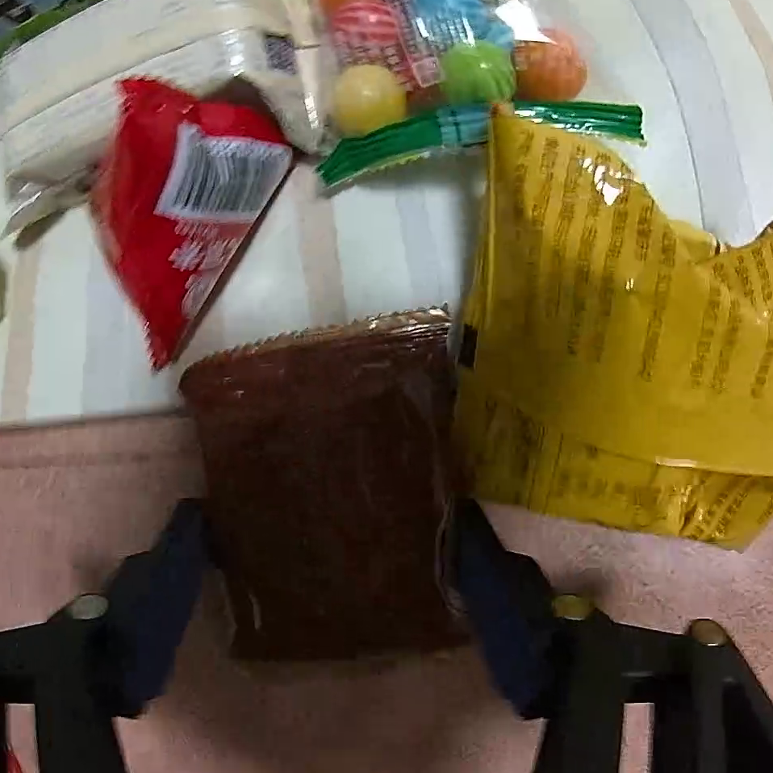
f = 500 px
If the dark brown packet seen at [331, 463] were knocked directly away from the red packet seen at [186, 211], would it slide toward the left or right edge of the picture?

right

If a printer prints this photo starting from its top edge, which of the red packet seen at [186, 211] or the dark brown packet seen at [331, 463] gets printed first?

the red packet

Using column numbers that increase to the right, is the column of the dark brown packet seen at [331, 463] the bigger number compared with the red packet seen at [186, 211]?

yes

